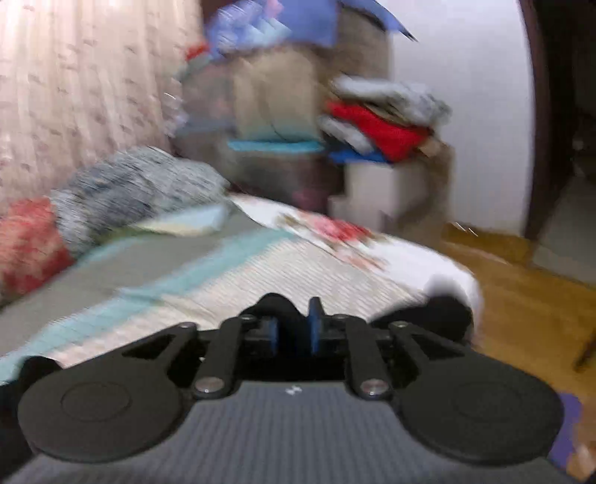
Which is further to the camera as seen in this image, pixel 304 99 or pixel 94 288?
pixel 304 99

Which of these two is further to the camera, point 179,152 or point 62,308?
point 179,152

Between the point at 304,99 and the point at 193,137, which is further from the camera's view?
the point at 193,137

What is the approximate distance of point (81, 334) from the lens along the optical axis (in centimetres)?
36.1

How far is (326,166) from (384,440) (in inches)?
27.07

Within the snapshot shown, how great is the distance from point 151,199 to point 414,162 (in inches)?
27.12

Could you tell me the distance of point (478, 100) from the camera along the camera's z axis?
3.531 ft

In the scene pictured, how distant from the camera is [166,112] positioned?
120.9cm

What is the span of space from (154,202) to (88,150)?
0.738m

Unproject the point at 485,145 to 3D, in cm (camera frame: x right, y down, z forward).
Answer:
(104.9, -50.4, 116.5)

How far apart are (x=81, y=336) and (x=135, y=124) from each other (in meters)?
1.148

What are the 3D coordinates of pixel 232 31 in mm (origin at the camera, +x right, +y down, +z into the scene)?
(-152, -548, 573)

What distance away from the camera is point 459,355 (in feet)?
0.209

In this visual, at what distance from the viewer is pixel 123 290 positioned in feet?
1.546

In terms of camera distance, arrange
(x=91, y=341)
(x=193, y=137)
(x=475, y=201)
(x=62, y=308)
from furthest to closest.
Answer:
(x=475, y=201) → (x=193, y=137) → (x=62, y=308) → (x=91, y=341)

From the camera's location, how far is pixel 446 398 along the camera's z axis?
4.6 centimetres

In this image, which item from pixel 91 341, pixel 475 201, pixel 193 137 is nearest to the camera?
pixel 91 341

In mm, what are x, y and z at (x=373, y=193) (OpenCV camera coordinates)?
(195, -108, 629)

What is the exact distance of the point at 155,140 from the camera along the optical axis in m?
1.235

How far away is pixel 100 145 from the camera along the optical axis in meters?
1.056

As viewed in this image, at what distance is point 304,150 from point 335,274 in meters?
0.349

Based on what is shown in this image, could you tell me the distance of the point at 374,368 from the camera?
0.061 meters

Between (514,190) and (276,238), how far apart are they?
4.627 feet
